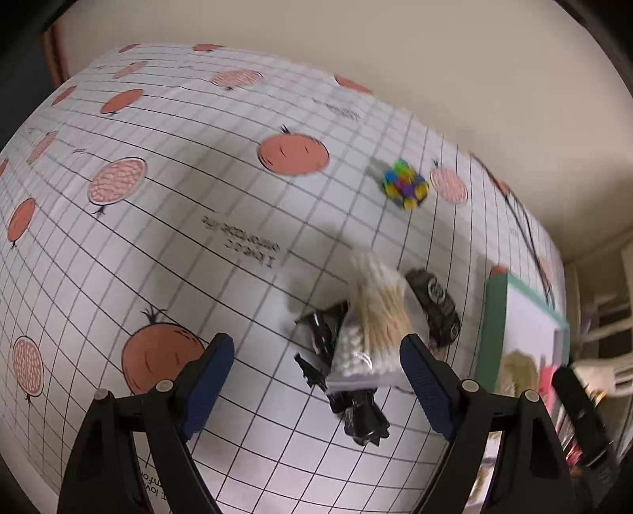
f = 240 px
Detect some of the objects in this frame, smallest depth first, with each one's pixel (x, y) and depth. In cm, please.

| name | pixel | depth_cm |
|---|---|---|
| black toy car | [444, 322] | 16.9 |
| colorful spiky ball | [401, 184] | 19.8 |

